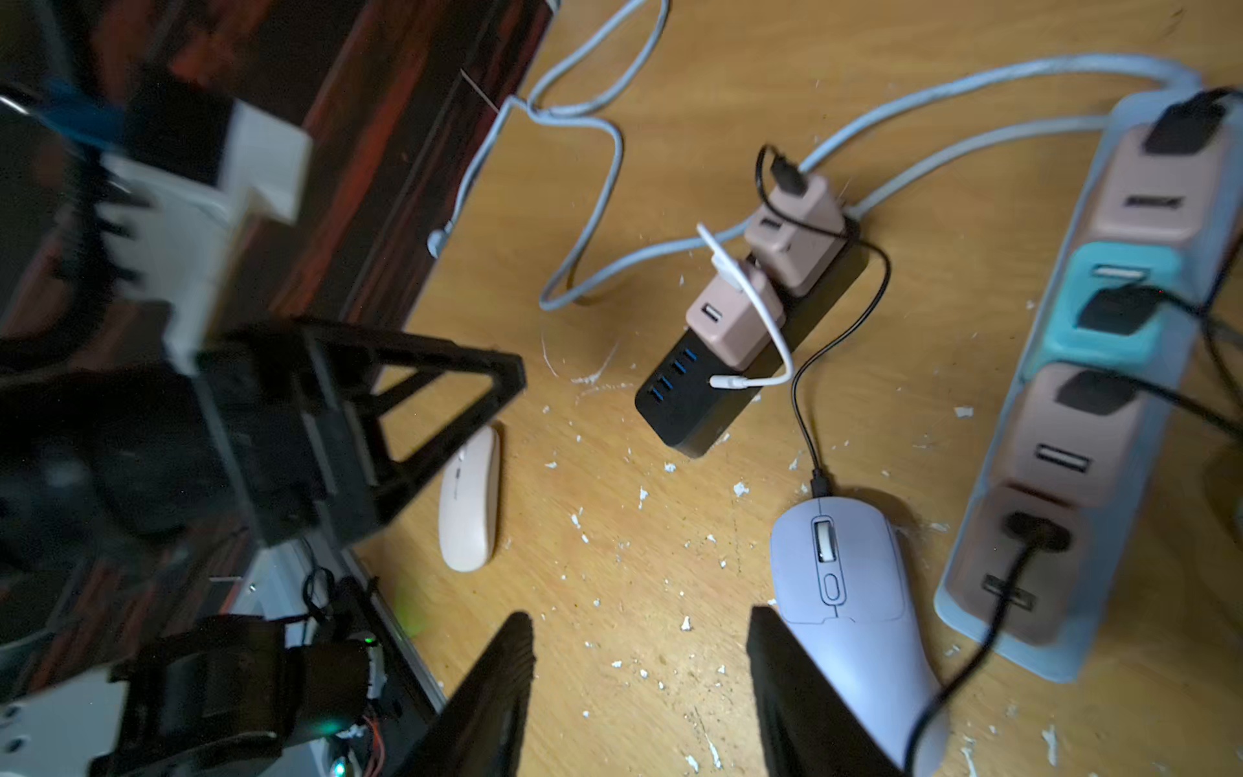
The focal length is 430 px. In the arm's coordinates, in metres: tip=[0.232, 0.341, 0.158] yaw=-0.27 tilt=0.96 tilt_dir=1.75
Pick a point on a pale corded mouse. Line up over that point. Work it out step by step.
Pale corded mouse: pixel (839, 575)
Spot straight below the gripper: (795, 599)
Gap right in the picture ≈ 0.020 m
Gap up in the picture ≈ 0.010 m
Picture right, in the arm's axes = (cos(yaw), sin(yaw)) = (cos(-0.27), sin(-0.27)) = (0.964, -0.267)
Picture up, in the arm's axes = (-sin(yaw), cos(yaw)) = (0.267, 0.964)
Move = gap right × picture right + gap up × picture up = 0.020 × (0.964, -0.267) + 0.010 × (0.267, 0.964) = (0.022, 0.004) m
New position = tip + move = (0.232, 0.341) + (0.022, 0.004) = (0.254, 0.345) m
Length of the move = √(0.022² + 0.004²) = 0.022 m
Lined up to begin with (within 0.02 m)? 0.022 ≥ 0.02, so no
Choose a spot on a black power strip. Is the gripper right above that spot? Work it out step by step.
Black power strip: pixel (683, 408)
Spot straight below the gripper: (795, 599)
Gap right in the picture ≈ -0.052 m
Gap up in the picture ≈ 0.094 m
Picture right, in the arm's axes = (cos(yaw), sin(yaw)) = (cos(-0.27), sin(-0.27)) = (0.964, -0.267)
Picture up, in the arm's axes = (-sin(yaw), cos(yaw)) = (0.267, 0.964)
Move = gap right × picture right + gap up × picture up = -0.052 × (0.964, -0.267) + 0.094 × (0.267, 0.964) = (-0.025, 0.105) m
New position = tip + move = (0.232, 0.341) + (-0.025, 0.105) = (0.207, 0.446) m
Length of the move = √((-0.025)² + 0.105²) = 0.108 m
Lined up (within 0.02 m)? 0.108 ≥ 0.02, so no
